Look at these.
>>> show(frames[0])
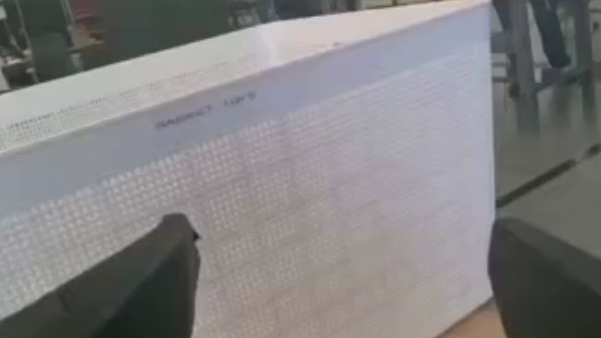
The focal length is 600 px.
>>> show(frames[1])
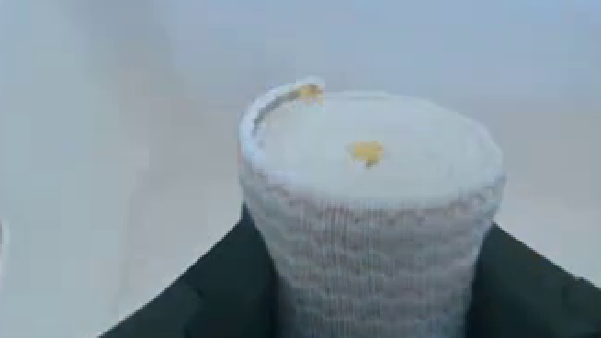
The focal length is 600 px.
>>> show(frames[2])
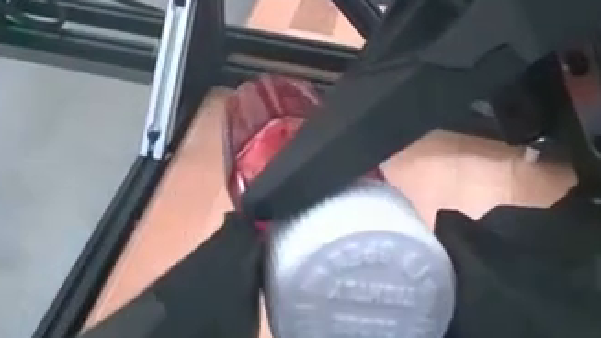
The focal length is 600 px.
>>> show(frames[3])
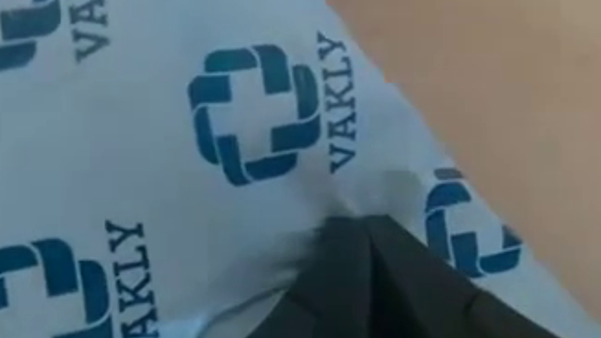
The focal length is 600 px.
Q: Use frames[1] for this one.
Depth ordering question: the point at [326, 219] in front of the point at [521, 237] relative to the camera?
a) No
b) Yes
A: b)
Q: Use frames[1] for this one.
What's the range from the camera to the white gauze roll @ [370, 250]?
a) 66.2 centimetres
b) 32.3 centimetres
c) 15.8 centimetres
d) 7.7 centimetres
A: d)
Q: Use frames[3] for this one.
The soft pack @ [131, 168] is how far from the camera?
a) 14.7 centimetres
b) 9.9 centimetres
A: b)
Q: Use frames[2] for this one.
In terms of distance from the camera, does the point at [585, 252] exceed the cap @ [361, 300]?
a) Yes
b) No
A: a)
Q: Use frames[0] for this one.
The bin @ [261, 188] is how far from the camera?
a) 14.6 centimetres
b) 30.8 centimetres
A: b)
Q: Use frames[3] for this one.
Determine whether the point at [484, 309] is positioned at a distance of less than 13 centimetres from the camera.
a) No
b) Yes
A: b)
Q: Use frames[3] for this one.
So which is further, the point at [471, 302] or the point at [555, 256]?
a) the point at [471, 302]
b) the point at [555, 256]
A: b)
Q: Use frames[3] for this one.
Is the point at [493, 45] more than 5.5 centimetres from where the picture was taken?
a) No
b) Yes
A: b)
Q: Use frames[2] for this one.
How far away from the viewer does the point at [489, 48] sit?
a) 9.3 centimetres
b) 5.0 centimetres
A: a)
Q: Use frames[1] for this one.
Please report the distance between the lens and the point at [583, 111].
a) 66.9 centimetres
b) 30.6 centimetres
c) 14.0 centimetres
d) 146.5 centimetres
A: b)
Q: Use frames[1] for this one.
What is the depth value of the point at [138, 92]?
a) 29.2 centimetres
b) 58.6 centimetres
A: a)
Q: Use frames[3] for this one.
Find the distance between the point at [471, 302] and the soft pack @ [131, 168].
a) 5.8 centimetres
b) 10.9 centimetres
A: a)
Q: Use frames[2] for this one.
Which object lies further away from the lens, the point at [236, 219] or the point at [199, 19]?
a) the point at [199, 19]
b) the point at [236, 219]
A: a)
